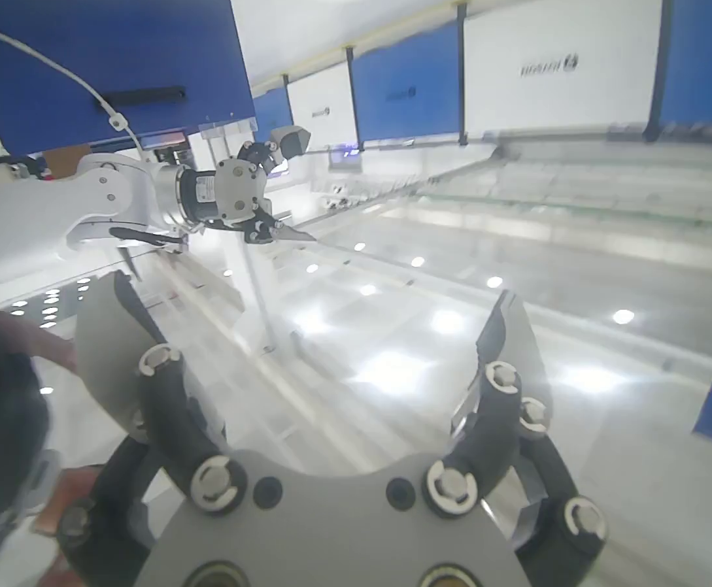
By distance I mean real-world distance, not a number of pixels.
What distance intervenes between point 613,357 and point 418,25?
4.337 m

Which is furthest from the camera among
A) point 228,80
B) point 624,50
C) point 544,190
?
point 544,190

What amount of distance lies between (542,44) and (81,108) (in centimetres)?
321.8

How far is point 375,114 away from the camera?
3554 millimetres

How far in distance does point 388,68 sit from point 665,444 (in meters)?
4.902

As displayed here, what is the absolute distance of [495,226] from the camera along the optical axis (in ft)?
18.457

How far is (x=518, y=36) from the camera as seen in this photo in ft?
7.987

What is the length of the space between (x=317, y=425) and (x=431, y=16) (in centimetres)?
514.2

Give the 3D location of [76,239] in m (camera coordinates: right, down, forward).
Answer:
(-0.289, -0.055, 0.294)

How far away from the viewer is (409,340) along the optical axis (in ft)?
16.259

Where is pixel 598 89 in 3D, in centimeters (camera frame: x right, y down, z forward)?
(182.2, -152.1, 223.1)

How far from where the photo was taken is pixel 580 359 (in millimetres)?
3968

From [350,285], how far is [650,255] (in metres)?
4.499

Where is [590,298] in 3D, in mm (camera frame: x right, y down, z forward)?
(3247, 70, 4420)

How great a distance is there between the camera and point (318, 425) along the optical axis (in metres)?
4.732

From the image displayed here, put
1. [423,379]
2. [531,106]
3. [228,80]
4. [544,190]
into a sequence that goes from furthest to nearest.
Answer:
[544,190] → [423,379] → [531,106] → [228,80]

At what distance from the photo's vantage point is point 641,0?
6.166 feet

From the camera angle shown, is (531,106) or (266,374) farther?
(266,374)

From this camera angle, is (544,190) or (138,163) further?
(544,190)

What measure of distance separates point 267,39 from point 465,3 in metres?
1.844

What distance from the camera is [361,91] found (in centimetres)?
357.2

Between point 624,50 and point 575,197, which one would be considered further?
point 575,197

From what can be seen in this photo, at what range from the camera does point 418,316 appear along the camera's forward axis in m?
5.147
